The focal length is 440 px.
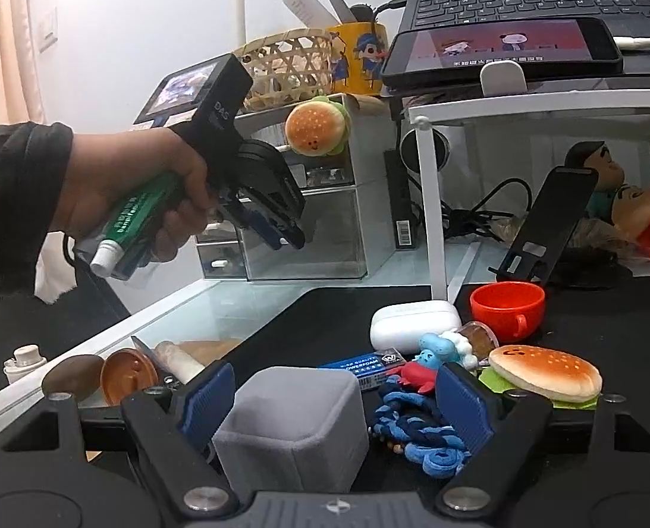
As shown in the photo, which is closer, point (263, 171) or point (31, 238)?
point (31, 238)

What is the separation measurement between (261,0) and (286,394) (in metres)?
0.590

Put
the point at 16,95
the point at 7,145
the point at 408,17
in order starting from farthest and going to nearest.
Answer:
the point at 16,95, the point at 408,17, the point at 7,145

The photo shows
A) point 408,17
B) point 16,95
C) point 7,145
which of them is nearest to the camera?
point 7,145

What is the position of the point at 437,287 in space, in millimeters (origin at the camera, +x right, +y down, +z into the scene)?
(81, 17, 311)

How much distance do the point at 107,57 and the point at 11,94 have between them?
31.2 centimetres

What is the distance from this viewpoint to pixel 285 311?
0.383 metres

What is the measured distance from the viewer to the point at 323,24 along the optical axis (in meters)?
0.461

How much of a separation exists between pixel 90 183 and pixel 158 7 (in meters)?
0.573

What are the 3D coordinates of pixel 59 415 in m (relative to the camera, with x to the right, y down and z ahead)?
(-0.057, 0.032, 0.078)

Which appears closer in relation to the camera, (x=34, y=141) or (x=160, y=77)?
(x=34, y=141)

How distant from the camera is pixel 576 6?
285mm

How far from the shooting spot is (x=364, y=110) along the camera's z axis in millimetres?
432

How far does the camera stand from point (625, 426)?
7.3cm

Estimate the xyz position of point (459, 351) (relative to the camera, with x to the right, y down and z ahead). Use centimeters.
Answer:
(7.1, 4.6, 22.3)

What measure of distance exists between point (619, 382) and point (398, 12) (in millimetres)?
461

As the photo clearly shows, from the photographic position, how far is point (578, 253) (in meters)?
0.342

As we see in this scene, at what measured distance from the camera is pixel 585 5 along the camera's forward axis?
281 millimetres

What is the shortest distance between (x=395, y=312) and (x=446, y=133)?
1.076 feet

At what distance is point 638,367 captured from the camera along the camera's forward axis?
0.192 meters

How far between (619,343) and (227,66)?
0.324 metres

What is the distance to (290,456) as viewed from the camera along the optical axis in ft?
0.463
